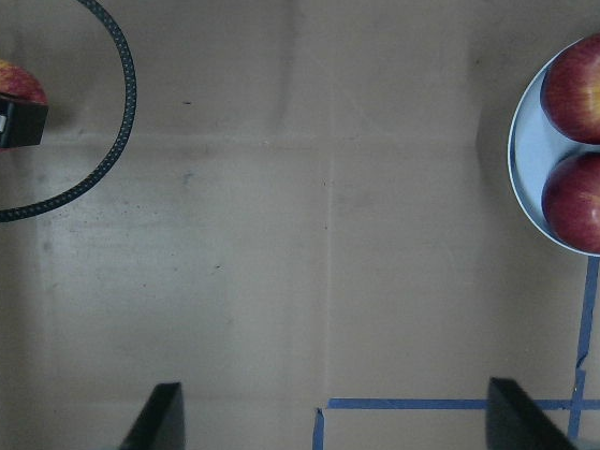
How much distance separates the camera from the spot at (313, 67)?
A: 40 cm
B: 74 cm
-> A: 40 cm
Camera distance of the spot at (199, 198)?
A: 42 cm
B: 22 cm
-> A: 42 cm
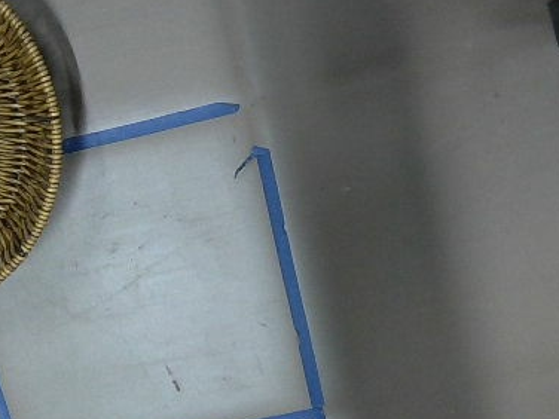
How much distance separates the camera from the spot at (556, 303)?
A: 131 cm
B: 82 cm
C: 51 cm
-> C: 51 cm
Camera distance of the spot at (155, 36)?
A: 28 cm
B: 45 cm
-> B: 45 cm
